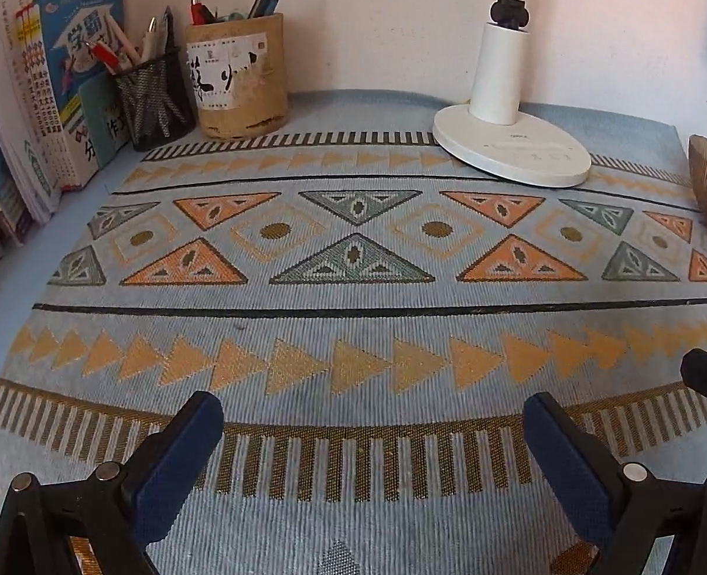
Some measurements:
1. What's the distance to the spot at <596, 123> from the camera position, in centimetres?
34.9 centimeters
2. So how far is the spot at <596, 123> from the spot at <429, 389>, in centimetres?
42.7 centimeters
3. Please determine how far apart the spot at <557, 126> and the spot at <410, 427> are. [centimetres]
35.3 centimeters
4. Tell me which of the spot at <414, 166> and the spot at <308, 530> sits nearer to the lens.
the spot at <308, 530>
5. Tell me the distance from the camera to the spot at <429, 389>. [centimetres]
14.5 centimeters
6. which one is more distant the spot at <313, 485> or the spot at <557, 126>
the spot at <557, 126>
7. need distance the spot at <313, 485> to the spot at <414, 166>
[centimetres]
23.6 centimeters
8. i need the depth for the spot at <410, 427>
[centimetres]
13.3 centimeters
